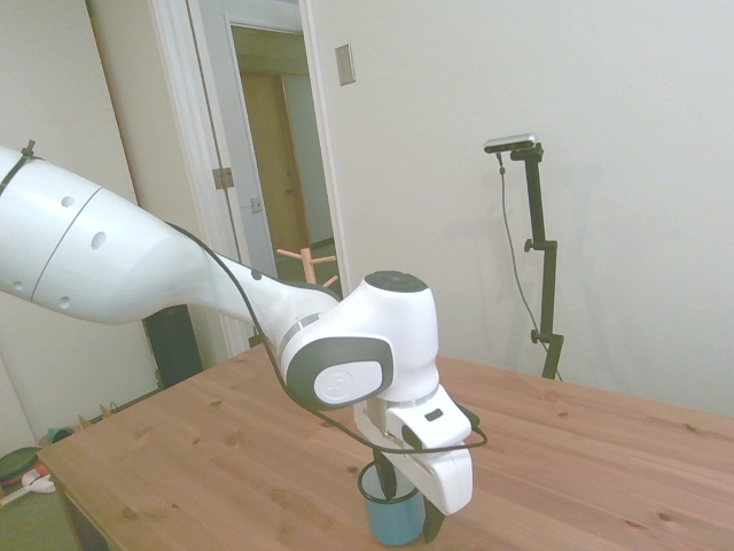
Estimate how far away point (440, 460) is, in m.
0.476
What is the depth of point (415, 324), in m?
0.468
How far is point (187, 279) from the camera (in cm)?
44.2
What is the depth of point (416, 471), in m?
0.523
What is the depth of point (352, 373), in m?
0.446
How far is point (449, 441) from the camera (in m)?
0.473
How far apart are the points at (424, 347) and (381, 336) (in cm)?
5.2
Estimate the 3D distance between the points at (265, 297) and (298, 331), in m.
0.085
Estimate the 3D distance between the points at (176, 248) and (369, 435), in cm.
35.9
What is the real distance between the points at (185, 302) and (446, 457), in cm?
32.0
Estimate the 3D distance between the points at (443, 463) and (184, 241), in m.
0.342
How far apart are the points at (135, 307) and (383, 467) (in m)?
0.395
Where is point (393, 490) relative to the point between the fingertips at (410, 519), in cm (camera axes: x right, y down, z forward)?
-2.0, -2.5, 2.8
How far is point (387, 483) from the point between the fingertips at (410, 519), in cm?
5.3
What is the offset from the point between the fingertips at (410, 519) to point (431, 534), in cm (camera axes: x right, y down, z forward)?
2.2, -1.0, -5.3
